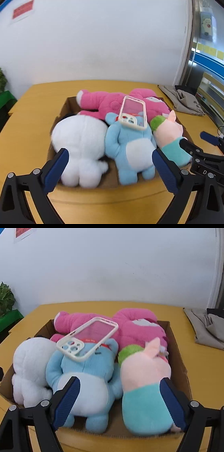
Please tell me the depth of the blue plush at <86, 371> as seen from the camera. A rough figure will do. Answer in a sentence.

It's roughly 217 millimeters from the lens.

With the surface at <105, 423> as zero, what's the depth of the surface at <38, 286>? A rough figure will do. Tell me briefly.

Roughly 599 millimeters farther from the camera.

How distant is the blue plush at <86, 371> from the surface at <38, 286>? A rough figure will do. Tell me briefly.

Around 943 millimeters, point to point.

